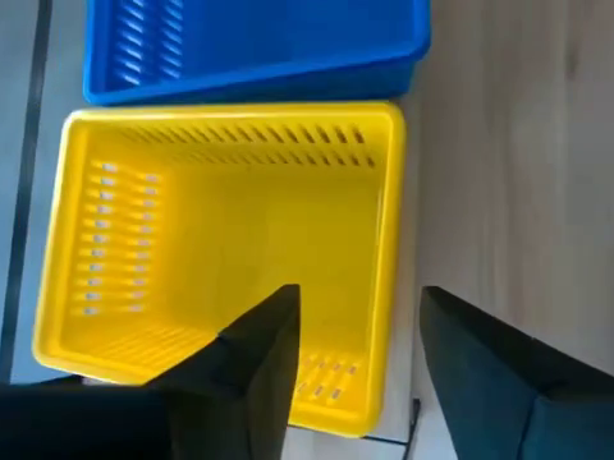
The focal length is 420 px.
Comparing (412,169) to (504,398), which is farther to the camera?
(412,169)

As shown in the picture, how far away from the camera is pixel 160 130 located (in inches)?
7.60

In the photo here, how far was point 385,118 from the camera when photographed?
0.151 metres

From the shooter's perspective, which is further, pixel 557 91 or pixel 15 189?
pixel 15 189

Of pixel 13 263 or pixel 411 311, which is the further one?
pixel 13 263

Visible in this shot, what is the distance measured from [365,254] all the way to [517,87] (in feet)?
0.435

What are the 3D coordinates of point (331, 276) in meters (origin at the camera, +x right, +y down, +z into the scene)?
(0.013, 0.024, 0.213)

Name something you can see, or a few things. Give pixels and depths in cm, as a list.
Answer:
- yellow basket (219, 243): 23.8 cm

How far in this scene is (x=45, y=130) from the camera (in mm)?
1590

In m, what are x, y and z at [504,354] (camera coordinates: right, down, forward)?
(0.033, 0.021, 0.067)

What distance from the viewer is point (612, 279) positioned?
20.3cm

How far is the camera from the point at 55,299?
0.197 meters

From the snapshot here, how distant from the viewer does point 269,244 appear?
0.746 feet

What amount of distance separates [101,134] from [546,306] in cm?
24.2

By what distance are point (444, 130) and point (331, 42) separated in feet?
0.274

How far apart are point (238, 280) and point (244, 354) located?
0.545ft

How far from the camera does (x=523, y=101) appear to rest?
0.228 metres

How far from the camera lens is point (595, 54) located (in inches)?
8.53
